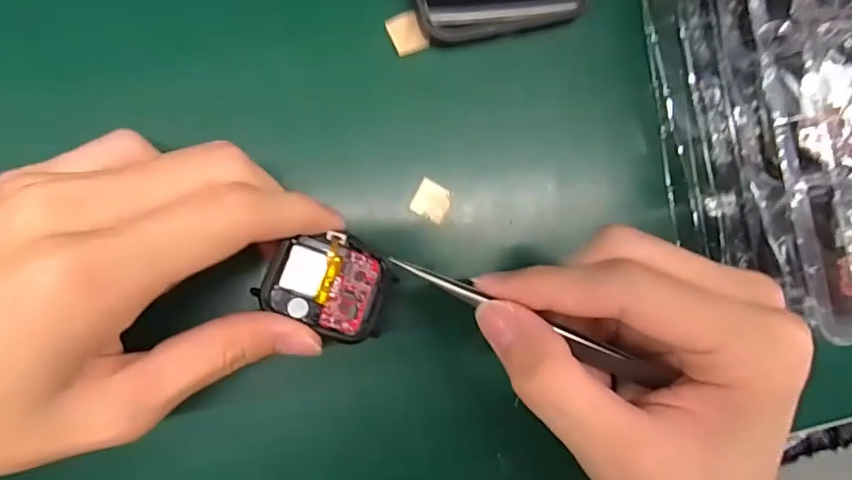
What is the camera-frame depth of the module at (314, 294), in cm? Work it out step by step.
Opposite edges: (271, 258), (384, 308)
Real span across the view ≈ 4.6 cm
Span in the image = √((384 - 271)² + (308 - 258)²) = 124 px
Focal length ≈ 520 px
Depth = focal length · real span / span in the image = 520 · 4.6 / 124 = 19.3 cm
